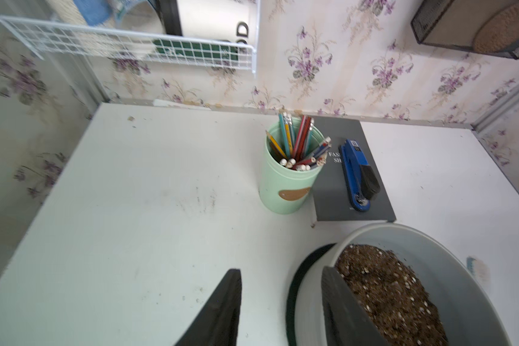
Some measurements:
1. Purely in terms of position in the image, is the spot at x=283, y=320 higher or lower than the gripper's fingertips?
lower
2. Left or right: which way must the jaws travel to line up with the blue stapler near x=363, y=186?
right
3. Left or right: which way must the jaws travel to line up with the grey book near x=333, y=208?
right
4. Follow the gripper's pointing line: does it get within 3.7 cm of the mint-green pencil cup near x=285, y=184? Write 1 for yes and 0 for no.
0
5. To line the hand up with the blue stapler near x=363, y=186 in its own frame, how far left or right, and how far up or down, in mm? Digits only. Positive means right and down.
(153, 123)
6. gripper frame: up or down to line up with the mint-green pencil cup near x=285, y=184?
down
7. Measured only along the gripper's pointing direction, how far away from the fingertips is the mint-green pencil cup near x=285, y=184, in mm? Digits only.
215
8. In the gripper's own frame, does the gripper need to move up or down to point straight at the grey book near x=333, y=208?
down
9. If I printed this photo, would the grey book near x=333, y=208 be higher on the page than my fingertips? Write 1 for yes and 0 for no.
1
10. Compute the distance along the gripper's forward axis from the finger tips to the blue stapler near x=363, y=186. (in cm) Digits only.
26.1
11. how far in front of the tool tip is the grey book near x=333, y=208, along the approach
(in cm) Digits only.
25.8
